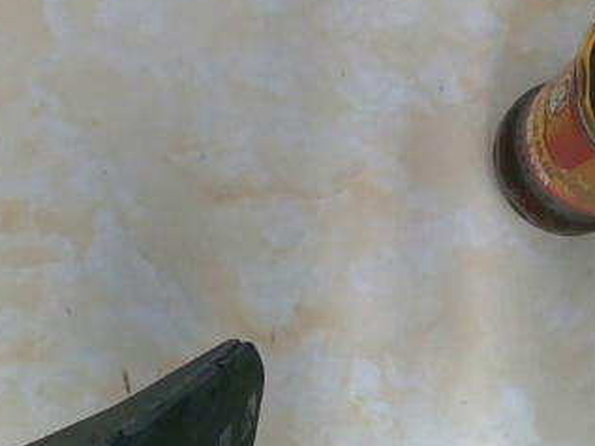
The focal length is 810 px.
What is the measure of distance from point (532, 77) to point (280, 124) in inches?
4.46

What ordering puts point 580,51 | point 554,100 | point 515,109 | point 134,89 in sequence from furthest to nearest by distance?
1. point 134,89
2. point 515,109
3. point 554,100
4. point 580,51

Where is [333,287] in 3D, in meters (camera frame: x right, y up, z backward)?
(0.016, -0.026, -0.334)

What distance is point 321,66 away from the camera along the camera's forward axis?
1.148 feet

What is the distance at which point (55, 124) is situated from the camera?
0.34 m

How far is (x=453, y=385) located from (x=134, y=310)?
0.13 metres

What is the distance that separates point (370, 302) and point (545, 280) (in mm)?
77

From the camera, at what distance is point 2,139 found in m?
0.34

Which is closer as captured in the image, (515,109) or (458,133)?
(515,109)

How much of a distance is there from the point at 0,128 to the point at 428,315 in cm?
17.9

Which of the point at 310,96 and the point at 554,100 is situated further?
the point at 310,96

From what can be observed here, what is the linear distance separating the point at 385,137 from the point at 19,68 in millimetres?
143

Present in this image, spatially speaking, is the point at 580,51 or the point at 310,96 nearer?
the point at 580,51

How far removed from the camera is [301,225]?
0.34m

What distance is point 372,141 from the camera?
34.6 centimetres

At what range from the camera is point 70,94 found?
0.34 m

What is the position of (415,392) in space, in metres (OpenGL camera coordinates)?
(0.049, -0.070, -0.328)

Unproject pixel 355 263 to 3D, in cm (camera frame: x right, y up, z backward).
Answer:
(2.5, -1.7, -33.6)

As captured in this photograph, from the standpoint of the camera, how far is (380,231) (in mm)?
339

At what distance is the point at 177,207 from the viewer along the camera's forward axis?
33.7 cm

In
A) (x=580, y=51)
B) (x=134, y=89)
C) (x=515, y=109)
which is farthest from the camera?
(x=134, y=89)

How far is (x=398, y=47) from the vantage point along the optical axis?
35.3 centimetres

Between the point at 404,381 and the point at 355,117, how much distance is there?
112 mm
